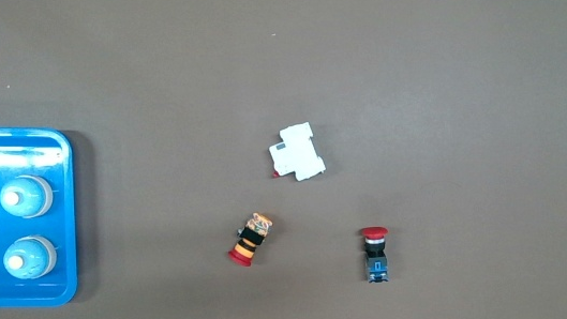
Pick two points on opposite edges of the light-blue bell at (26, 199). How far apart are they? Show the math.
Real span ≈ 6.1 cm
Opposite edges: (26, 176), (26, 217)
Span in the image = 217 - 176 = 41 px
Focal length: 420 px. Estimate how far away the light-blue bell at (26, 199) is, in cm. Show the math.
Depth = focal length × real span / span in the image = 420 × 6.1 / 41 = 62.5 cm
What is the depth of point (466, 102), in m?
0.628
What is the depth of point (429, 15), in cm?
61.8
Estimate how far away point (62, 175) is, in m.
0.625
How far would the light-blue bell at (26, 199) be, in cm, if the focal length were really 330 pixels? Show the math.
Depth = focal length × real span / span in the image = 330 × 6.1 / 41 = 49.1 cm
